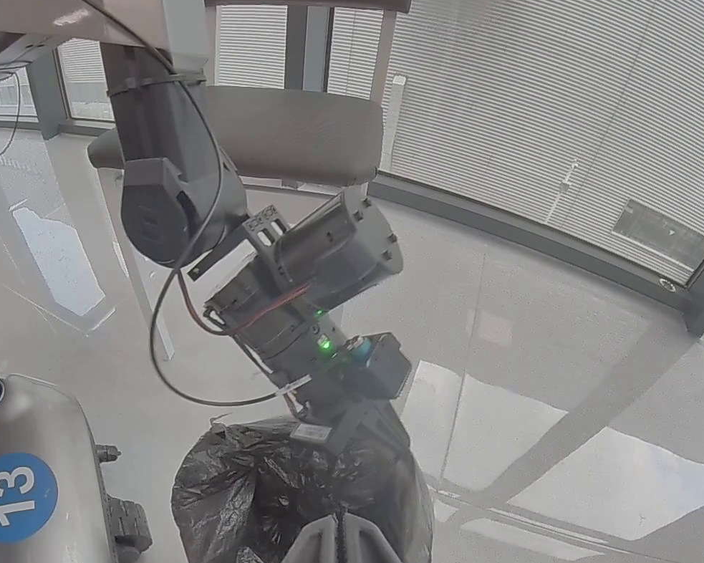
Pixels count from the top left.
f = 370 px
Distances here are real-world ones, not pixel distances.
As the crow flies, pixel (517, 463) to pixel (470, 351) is 269 millimetres.
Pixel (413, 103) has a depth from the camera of 1113 millimetres.
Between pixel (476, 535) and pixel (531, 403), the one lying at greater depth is pixel (531, 403).
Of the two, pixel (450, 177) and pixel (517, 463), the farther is pixel (450, 177).
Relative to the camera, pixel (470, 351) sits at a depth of 802 millimetres.
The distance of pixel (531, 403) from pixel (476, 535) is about 316 millimetres.
